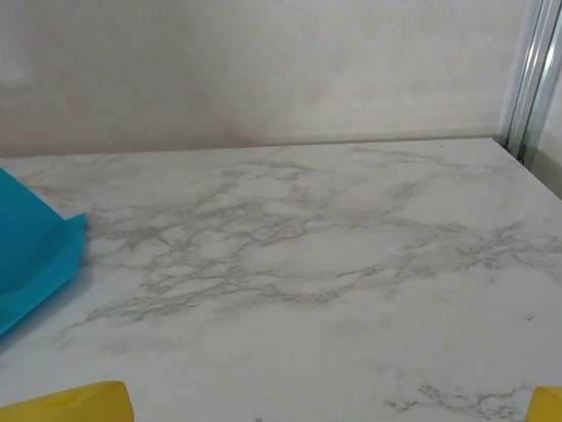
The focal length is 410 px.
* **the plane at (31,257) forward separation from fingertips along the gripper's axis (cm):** 20
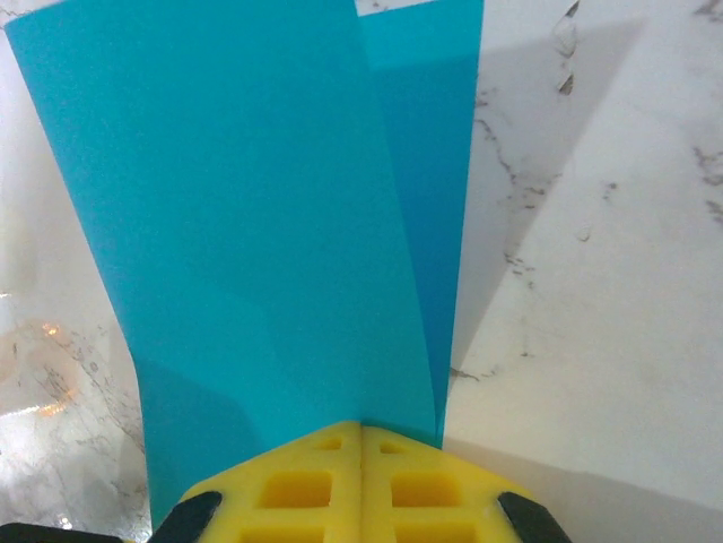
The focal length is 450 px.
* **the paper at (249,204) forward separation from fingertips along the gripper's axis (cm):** 2
